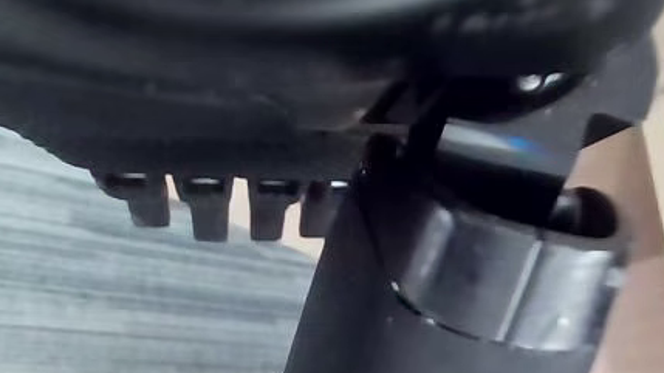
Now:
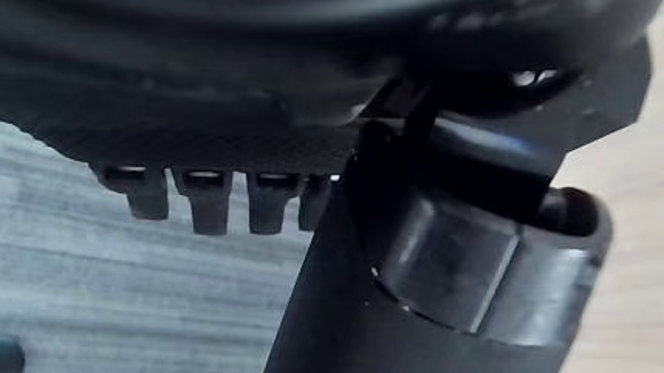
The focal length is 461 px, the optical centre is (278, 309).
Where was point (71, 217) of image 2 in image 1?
[50, 290]
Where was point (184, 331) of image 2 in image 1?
out of view
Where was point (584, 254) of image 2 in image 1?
on the gripper
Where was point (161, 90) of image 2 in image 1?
on the gripper
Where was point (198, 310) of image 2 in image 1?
out of view
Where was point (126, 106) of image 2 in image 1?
on the gripper
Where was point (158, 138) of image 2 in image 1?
on the gripper
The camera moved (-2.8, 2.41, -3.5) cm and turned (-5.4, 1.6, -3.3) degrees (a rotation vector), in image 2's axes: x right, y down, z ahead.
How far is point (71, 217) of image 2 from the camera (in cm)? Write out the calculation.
Same point in image 1: (50, 290)
Lens distortion: small
With the camera's turn undone = (50, 290) rotated by (5.4, -1.6, 3.3) degrees = (34, 232)
Parallax in x = 34 - 71 = -37 px
Pixels from centre = 34 - 278 = -244 px
Depth = (focal length * move right - pixels from centre * move ahead) / parallax = (461 * (-2.8) - (-244) * (-3.5)) / (-37) = (-1290.8 - 854) / (-37) = -2144.8 / (-37) = 58.0 cm
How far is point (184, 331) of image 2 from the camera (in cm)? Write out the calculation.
Same point in image 1: out of view, so can't triangulate
Depth ≈ 63.4 cm
